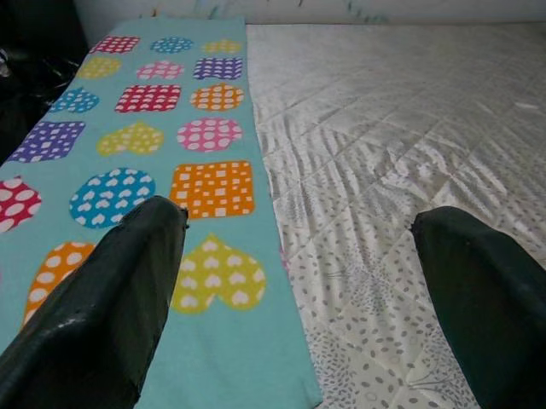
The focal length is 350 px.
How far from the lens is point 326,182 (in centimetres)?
60.4

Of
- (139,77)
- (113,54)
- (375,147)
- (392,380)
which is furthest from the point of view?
(113,54)

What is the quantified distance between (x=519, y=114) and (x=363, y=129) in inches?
15.36

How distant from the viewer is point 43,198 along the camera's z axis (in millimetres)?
553

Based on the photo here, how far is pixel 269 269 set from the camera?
46.1 centimetres

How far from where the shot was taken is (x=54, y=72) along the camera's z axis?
3.025 feet

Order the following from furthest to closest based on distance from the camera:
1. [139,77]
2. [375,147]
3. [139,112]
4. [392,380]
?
[139,77]
[139,112]
[375,147]
[392,380]

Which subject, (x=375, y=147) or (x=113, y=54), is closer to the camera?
(x=375, y=147)

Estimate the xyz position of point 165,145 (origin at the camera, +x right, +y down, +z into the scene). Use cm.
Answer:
(-20.9, -10.9, 67.0)

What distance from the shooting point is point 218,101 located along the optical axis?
31.70 inches

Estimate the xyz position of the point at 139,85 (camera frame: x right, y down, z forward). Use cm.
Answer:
(-33.3, -28.6, 85.5)

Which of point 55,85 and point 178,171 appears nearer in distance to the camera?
point 178,171

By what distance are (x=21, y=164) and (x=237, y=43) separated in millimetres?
718

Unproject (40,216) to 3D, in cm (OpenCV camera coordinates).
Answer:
(-35.2, 2.2, 52.2)

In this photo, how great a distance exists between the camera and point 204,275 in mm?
451

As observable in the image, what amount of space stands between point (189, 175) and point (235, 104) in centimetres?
26.8

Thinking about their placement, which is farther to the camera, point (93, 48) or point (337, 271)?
point (93, 48)

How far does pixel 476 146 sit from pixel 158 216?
0.759 metres

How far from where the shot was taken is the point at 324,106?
810 millimetres

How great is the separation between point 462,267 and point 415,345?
36.7 centimetres

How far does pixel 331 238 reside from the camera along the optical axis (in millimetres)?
510

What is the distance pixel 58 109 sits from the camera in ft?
2.508
